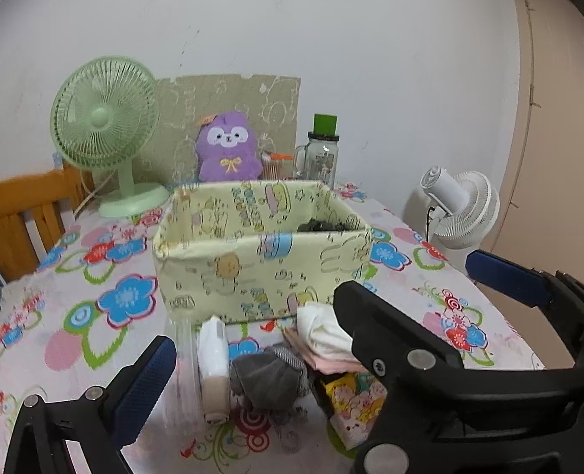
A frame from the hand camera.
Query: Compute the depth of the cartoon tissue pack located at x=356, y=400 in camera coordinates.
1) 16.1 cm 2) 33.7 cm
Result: 1
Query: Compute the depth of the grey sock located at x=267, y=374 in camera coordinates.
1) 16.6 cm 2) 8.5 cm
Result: 1
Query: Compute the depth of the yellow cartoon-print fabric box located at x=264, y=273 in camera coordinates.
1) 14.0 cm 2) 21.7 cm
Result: 2
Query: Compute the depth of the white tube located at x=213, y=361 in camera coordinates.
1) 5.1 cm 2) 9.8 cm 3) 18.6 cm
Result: 3
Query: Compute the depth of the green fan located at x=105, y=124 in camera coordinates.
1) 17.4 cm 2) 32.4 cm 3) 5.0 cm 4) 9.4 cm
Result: 2
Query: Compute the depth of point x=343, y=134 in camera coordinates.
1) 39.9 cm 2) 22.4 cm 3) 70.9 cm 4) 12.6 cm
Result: 3
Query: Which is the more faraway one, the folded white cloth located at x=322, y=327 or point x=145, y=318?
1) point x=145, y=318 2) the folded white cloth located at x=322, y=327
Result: 1
